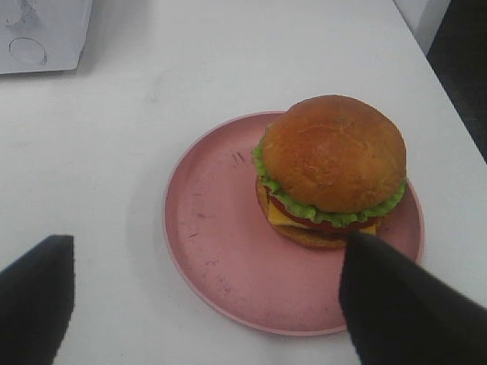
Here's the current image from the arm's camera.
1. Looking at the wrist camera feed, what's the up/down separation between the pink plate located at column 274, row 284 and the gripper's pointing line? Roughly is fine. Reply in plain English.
Aligning the fingers with the pink plate located at column 274, row 284, as seen in the wrist camera, takes a vertical move of 0.15 m down.
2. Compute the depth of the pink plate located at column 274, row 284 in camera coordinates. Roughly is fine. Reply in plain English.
Measured from the camera, the pink plate located at column 274, row 284 is 0.36 m away.
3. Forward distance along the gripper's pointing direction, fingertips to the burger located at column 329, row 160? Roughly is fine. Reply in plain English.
Looking down the gripper's axis, the fingertips are behind the burger located at column 329, row 160 by 0.19 m.
